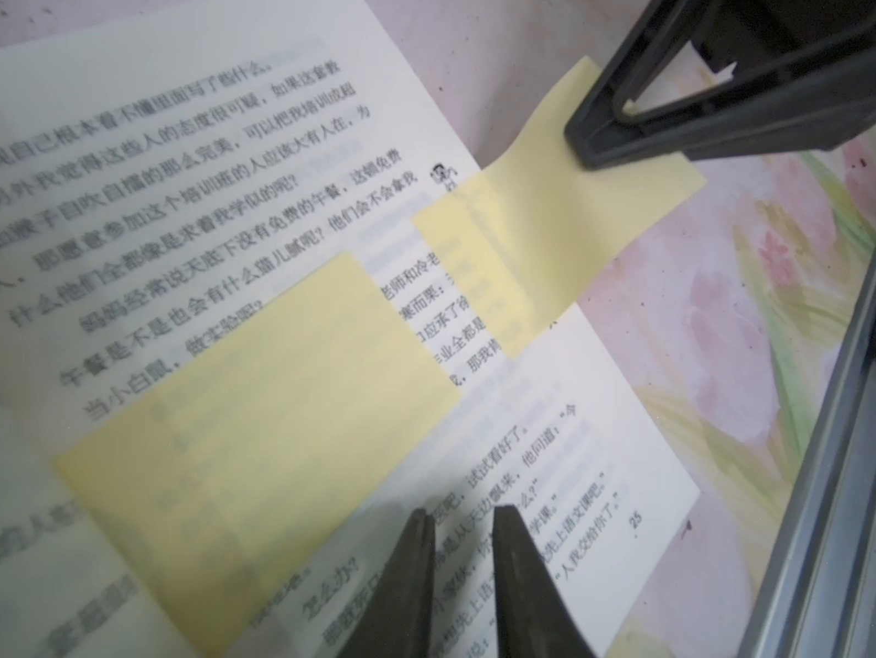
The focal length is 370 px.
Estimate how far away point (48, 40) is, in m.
0.10
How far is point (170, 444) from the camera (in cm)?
8.6
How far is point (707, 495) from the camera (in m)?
0.15
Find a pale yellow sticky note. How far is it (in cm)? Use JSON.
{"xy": [219, 479], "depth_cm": 8.8}
